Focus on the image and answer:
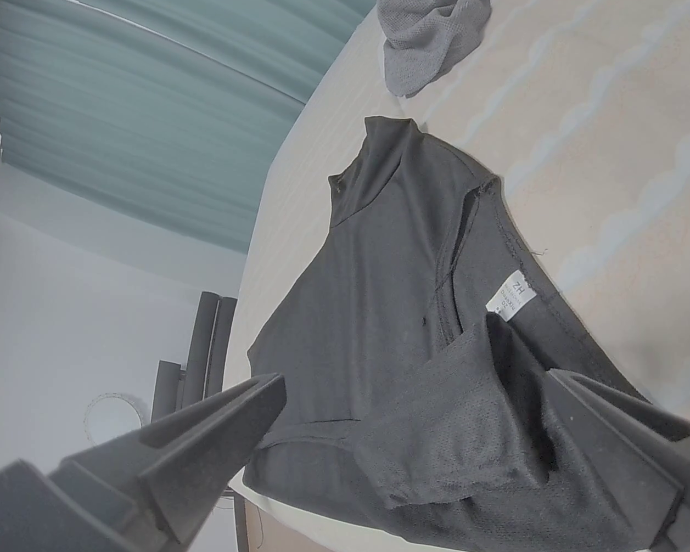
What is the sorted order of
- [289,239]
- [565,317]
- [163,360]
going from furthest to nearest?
[163,360] → [289,239] → [565,317]

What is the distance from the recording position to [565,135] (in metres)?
0.13

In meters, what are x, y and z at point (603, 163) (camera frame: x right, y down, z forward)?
(0.138, -0.058, 0.105)

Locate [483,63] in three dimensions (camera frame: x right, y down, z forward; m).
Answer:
(0.127, -0.206, 0.206)

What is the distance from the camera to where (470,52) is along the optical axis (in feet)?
0.74

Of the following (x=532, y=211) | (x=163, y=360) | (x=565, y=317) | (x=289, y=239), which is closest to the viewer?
(x=565, y=317)

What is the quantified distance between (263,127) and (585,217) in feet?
6.17

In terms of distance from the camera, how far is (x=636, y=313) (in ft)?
0.28

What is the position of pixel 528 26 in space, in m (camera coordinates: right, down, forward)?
(0.155, -0.224, 0.160)

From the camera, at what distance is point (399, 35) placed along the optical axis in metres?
0.25

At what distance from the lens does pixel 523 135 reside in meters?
0.16

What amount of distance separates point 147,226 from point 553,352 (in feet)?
9.64

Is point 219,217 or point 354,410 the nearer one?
point 354,410

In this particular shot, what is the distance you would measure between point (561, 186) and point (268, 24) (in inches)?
64.16

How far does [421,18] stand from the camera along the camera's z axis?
228 millimetres

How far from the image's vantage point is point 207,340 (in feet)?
7.44

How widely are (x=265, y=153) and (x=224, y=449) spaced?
78.82 inches

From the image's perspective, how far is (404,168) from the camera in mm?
255

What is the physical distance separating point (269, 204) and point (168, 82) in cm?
116.6

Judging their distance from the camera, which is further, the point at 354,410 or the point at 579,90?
the point at 354,410

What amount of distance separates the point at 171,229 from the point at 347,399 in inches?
108.19

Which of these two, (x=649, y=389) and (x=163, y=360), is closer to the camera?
(x=649, y=389)

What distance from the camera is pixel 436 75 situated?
0.27m
